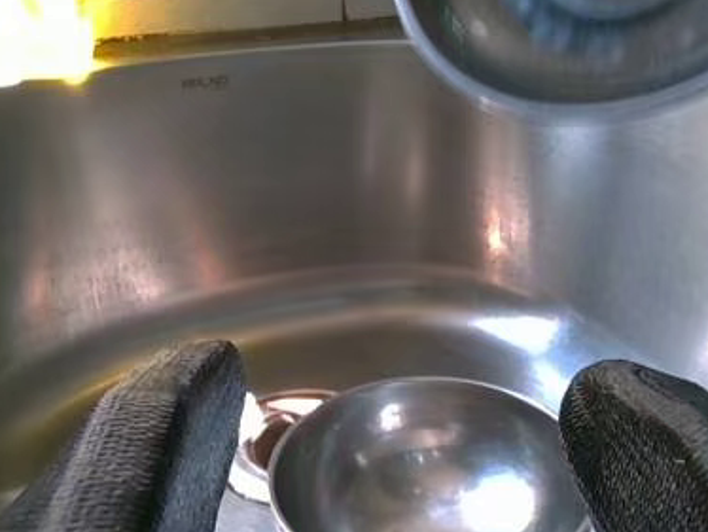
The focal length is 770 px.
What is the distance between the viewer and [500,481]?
0.391m

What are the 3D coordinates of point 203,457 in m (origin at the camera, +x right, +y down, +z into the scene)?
(-0.016, 0.020, 0.081)

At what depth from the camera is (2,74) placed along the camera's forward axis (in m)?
0.454

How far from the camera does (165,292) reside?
533 mm

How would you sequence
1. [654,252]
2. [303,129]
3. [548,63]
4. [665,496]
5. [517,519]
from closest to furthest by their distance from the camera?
1. [665,496]
2. [548,63]
3. [517,519]
4. [654,252]
5. [303,129]

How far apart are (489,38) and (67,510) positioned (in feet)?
0.813

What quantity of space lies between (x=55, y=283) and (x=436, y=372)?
0.835 feet

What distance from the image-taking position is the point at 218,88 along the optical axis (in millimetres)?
505

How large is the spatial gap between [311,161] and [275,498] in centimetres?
26.1

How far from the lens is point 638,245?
1.511 feet

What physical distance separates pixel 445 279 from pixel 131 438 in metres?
0.501

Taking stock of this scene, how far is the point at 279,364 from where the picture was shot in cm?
53.2

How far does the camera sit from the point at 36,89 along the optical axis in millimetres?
456

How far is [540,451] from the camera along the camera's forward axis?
15.18 inches

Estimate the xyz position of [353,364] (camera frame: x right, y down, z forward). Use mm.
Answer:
(-1, 69, 534)

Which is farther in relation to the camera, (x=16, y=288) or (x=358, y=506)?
(x=16, y=288)

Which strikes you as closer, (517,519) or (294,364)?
(517,519)

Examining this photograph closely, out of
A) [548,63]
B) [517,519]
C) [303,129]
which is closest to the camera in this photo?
[548,63]

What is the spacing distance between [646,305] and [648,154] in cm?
9.0

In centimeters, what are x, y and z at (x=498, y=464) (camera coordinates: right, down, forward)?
(7.5, 10.3, 39.5)

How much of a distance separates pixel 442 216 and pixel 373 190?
52mm

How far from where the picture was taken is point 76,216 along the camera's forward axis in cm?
48.7
